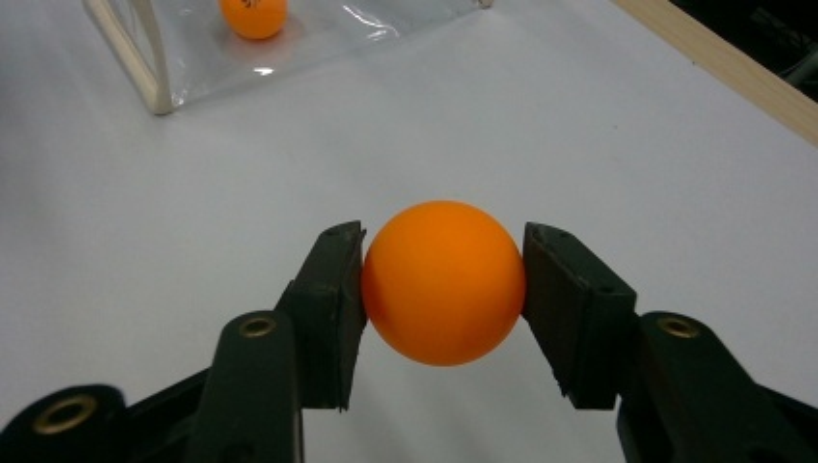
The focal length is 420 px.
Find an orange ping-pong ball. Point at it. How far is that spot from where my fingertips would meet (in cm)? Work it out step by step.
Where the fingertips would meet: at (441, 255), depth ≈ 11.2 cm
Orange ping-pong ball: at (440, 274), depth ≈ 7.9 cm
Forward = object depth - fingertip depth = 7.9 - 11.2 = -3.3 cm
Right of the fingertips ≈ -0.3 cm
Down from the fingertips ≈ 0.2 cm
Total distance = sqrt(forward^2 + right^2 + down^2) = sqrt((-3.3)^2 + (-0.3)^2 + 0.2^2) = 3.3 cm
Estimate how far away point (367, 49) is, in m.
0.276
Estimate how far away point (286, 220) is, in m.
0.206
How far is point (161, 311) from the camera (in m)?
0.177
